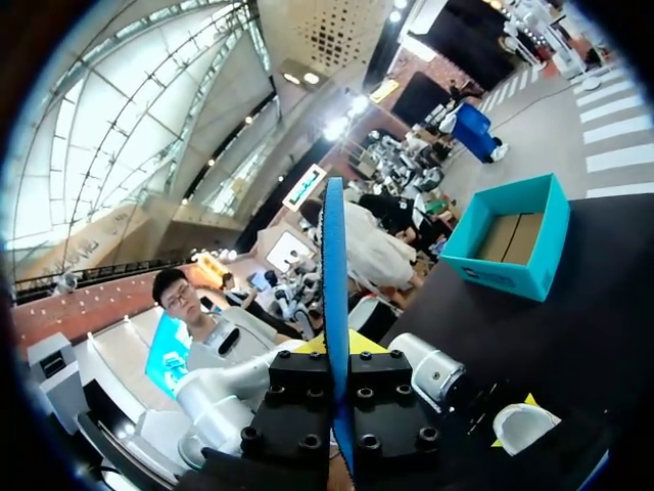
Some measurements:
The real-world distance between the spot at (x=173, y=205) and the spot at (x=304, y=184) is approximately 4.00 m.
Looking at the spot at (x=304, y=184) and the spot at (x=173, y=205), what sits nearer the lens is the spot at (x=173, y=205).
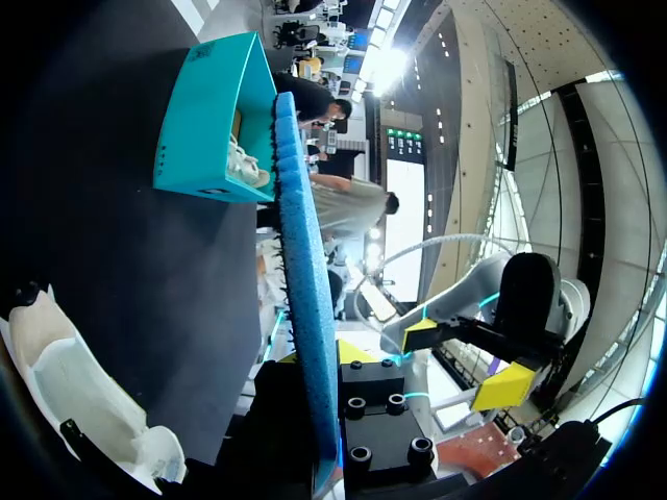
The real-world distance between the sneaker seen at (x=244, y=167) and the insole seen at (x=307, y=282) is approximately 0.45 m.
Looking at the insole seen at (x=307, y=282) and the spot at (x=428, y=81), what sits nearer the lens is the insole seen at (x=307, y=282).
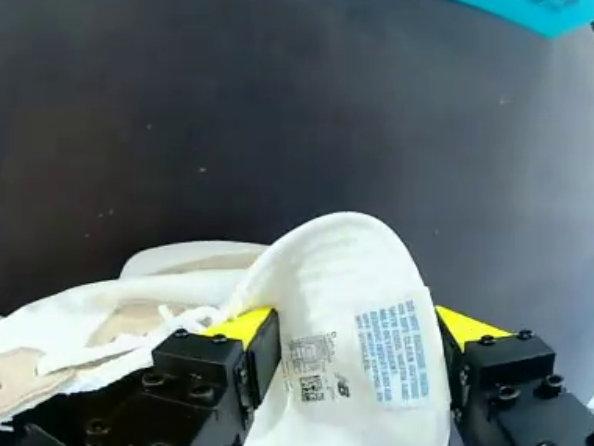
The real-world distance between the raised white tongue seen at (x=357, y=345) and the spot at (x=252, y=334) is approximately 0.04 m.
